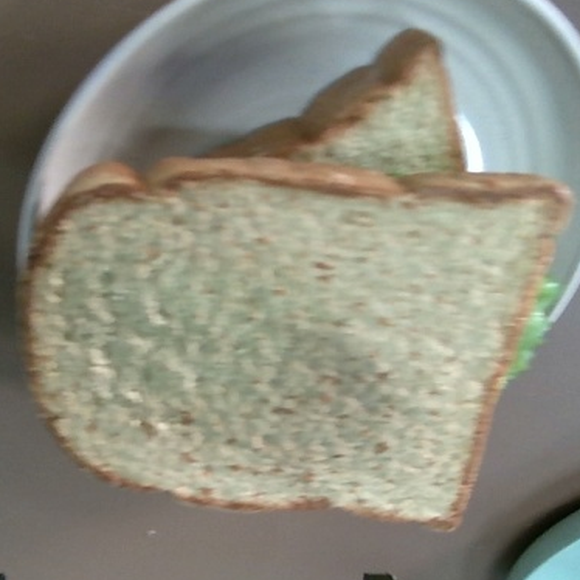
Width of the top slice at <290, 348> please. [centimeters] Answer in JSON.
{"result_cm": 12.1}
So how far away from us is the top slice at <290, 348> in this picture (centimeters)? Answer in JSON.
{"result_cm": 14.8}
